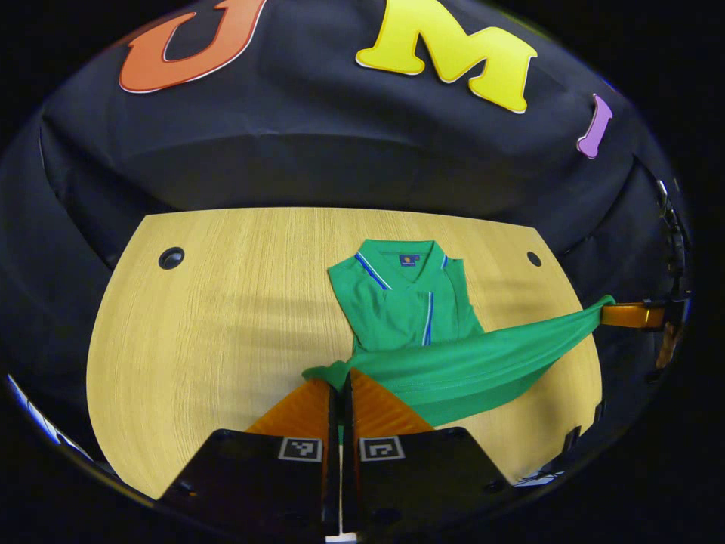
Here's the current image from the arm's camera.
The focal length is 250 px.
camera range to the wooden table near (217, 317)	0.268 m
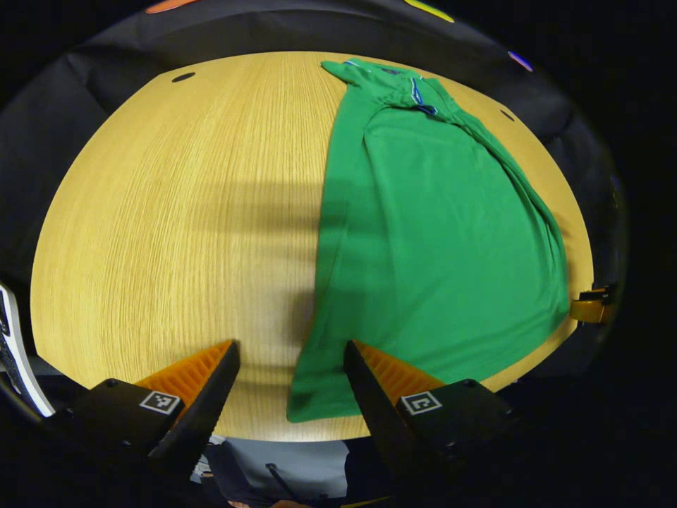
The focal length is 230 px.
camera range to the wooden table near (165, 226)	0.165 m
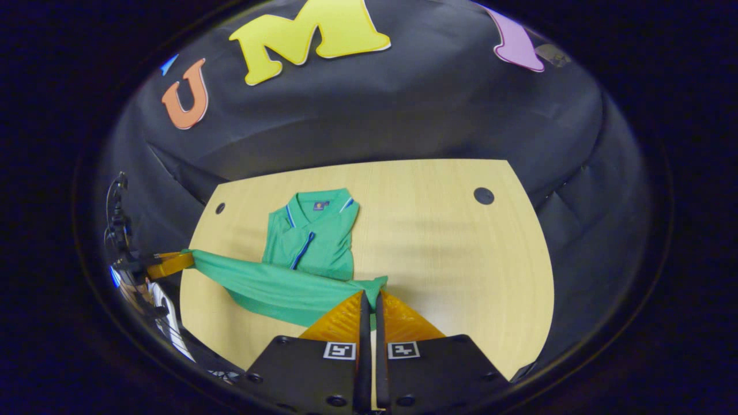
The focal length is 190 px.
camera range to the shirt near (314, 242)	0.380 m
